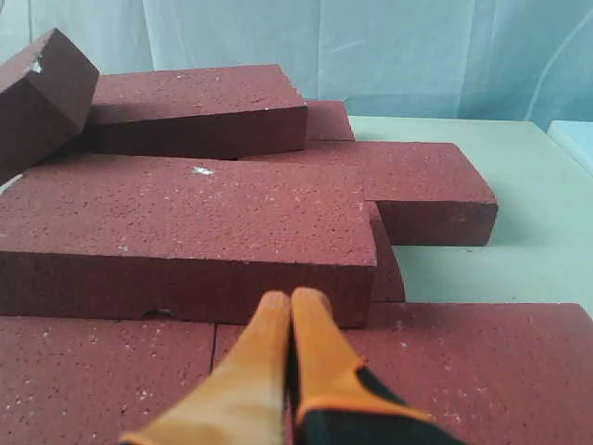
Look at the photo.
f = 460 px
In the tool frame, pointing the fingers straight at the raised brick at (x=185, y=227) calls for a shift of 6 cm left and 4 cm down.
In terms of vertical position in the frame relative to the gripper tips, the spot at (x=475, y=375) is further down.
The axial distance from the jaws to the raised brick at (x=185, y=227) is 15 cm.
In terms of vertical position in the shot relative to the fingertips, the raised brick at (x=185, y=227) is further up.
